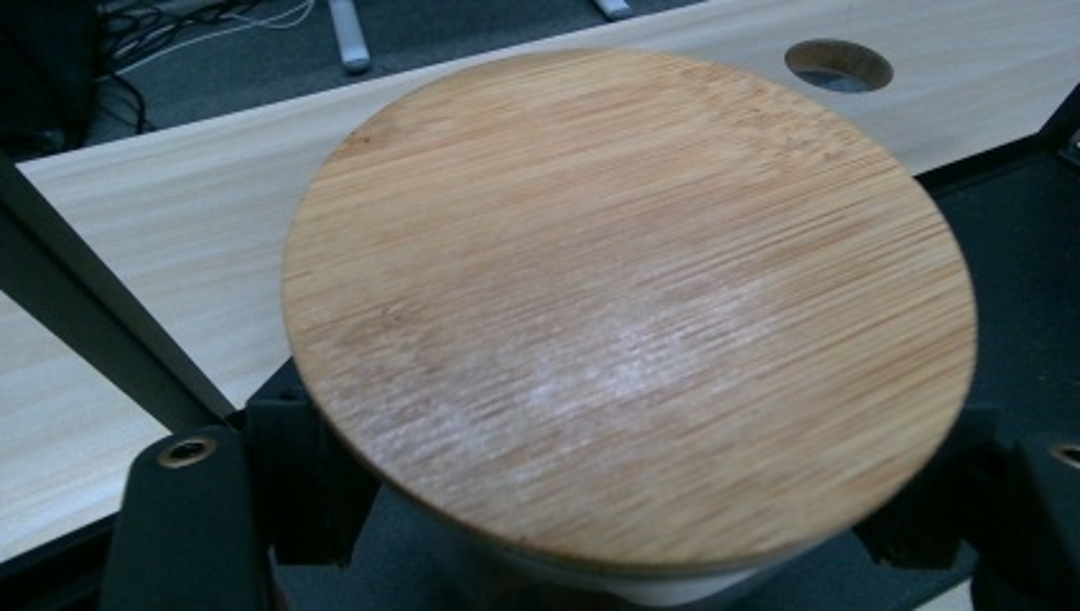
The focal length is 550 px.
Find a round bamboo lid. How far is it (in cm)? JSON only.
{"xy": [622, 306], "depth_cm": 4.4}
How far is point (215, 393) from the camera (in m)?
0.127
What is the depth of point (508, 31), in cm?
153.7
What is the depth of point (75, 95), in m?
1.281
